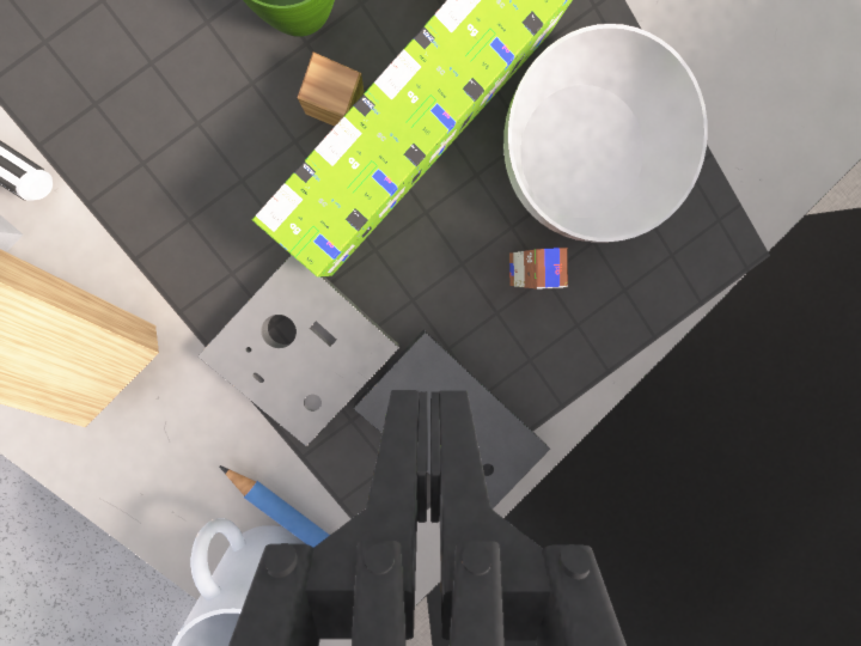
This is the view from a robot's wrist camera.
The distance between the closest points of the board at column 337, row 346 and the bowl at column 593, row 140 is 14.1 cm.
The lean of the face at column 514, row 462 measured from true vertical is 90°.
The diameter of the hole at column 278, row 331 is 2.6 cm.
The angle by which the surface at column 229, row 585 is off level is 90°.
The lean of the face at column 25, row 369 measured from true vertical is 52°.
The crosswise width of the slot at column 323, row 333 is 0.8 cm.
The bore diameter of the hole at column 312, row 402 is 1.4 cm.
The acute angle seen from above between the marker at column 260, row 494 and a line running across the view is 42°.
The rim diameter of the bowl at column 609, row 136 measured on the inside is 14.0 cm.
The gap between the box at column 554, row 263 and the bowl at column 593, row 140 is 1.2 cm.
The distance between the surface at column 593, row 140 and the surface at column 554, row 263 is 12.5 cm.
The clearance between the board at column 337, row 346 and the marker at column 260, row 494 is 5.3 cm.
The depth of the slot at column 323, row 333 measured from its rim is 1.1 cm.
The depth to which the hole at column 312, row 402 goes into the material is 0.5 cm.
